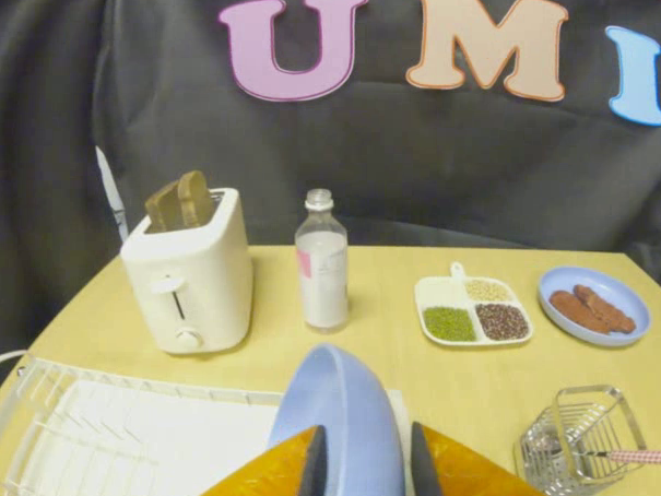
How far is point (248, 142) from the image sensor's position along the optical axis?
2.615 ft

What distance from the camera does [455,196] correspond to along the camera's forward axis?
78.6 centimetres

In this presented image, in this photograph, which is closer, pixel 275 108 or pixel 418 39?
pixel 418 39

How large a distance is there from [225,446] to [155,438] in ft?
0.264

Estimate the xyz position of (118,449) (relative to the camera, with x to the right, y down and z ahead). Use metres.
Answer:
(-0.230, 0.222, 0.263)

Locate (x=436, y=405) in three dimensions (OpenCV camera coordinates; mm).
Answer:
(109, 190, 330)

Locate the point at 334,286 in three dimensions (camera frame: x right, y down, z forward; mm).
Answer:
(5, 53, 431)

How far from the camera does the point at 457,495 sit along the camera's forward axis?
0.071 meters

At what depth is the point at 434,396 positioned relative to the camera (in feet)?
1.124

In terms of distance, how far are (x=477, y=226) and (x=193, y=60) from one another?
831 millimetres

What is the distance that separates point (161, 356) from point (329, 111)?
0.636 metres

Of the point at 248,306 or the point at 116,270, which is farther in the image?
the point at 116,270

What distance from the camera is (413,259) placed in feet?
2.093

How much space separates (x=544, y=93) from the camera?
0.624 metres

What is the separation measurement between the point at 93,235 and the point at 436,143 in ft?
2.956

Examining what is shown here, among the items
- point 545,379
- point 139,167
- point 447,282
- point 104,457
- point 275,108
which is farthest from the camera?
point 139,167

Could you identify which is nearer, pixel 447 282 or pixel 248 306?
pixel 248 306

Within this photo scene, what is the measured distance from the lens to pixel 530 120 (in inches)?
26.09

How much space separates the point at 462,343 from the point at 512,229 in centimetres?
50.6

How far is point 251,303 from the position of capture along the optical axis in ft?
1.734

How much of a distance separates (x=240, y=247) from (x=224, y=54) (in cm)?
57.0

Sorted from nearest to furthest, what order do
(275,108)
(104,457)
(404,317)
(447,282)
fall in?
1. (104,457)
2. (404,317)
3. (447,282)
4. (275,108)

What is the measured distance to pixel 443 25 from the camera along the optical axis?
23.35 inches
